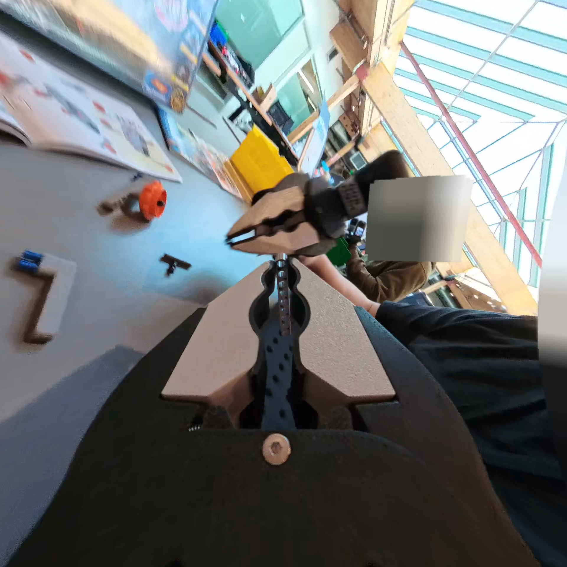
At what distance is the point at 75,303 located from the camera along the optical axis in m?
0.151

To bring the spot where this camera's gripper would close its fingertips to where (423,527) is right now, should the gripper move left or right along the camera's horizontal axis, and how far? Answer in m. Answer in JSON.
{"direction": "right", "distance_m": 0.024}

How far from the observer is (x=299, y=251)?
0.778 feet

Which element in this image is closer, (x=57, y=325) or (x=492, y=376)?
(x=57, y=325)

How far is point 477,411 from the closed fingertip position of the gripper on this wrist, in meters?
0.266

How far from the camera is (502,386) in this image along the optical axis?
10.12 inches

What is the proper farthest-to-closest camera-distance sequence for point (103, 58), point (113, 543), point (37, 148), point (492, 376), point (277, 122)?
point (277, 122) > point (103, 58) > point (492, 376) > point (37, 148) > point (113, 543)

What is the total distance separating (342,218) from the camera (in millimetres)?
288

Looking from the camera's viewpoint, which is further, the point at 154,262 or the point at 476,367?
the point at 476,367

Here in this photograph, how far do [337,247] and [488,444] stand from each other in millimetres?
768

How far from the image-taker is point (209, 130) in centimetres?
62.6

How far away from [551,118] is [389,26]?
3.597 meters

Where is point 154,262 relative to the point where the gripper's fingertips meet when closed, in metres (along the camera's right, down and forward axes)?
(-0.120, -0.005, 0.070)

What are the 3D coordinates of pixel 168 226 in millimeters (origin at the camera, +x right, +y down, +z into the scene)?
(-130, -65, 269)

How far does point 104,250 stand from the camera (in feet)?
0.613

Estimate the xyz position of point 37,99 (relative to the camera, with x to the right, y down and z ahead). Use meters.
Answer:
(-0.207, -0.154, 0.200)

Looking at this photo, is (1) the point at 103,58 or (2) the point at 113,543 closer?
(2) the point at 113,543

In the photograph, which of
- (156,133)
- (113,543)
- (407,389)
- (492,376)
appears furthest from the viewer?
(156,133)

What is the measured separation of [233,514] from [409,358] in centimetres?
6.1

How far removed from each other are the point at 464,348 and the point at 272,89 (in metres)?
3.457

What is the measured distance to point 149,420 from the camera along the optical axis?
0.194ft

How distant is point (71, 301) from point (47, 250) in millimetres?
38

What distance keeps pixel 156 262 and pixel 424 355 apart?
362 millimetres

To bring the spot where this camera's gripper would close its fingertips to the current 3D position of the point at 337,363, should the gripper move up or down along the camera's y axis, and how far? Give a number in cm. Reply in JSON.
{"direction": "down", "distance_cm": 3.9}

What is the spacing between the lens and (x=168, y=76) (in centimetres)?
37.3

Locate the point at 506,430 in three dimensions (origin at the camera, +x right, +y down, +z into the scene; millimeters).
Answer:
(208, 137, 222)

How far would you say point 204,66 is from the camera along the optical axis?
458.8 centimetres
